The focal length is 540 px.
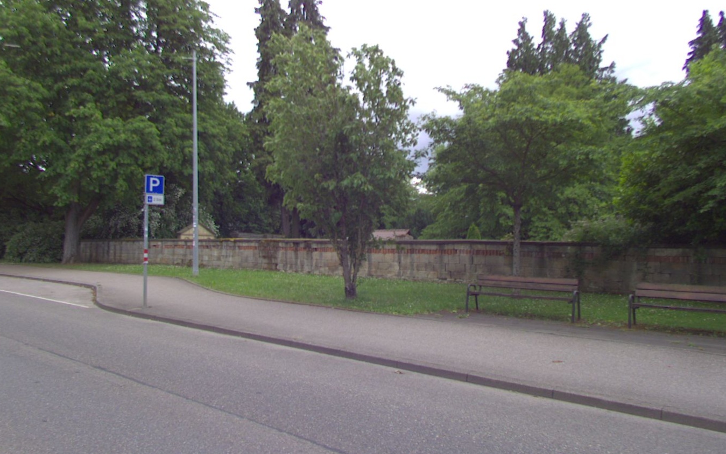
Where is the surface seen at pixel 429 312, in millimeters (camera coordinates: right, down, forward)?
(1369, 1726, 11268)

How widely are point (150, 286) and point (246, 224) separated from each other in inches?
1733

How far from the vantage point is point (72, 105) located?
82.0 feet

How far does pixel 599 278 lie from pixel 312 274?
9.80 m

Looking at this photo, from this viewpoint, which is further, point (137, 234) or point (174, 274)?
point (137, 234)

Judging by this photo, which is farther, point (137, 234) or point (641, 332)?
point (137, 234)

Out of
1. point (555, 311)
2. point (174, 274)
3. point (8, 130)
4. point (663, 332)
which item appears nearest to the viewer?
point (663, 332)

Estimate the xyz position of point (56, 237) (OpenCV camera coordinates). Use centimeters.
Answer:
(-1817, 63, 3078)

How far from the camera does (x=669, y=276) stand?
13.9 m

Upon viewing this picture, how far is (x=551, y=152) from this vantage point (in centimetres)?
1318

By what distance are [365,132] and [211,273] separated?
1252 cm

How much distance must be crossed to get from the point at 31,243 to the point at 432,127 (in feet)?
90.6

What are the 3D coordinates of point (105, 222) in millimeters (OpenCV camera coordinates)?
(-14298, -225, 28988)

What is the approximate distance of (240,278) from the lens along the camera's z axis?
19.2 metres

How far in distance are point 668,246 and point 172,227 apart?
77.2 feet

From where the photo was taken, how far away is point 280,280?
59.8 feet

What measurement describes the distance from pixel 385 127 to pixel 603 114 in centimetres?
552

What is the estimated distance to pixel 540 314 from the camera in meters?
11.0

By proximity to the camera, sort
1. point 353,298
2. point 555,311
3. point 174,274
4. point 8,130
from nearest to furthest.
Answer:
point 555,311
point 353,298
point 174,274
point 8,130

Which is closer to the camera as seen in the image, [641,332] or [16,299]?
[641,332]

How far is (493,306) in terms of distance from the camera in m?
12.2

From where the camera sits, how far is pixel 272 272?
70.3 feet

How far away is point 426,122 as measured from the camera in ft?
39.7
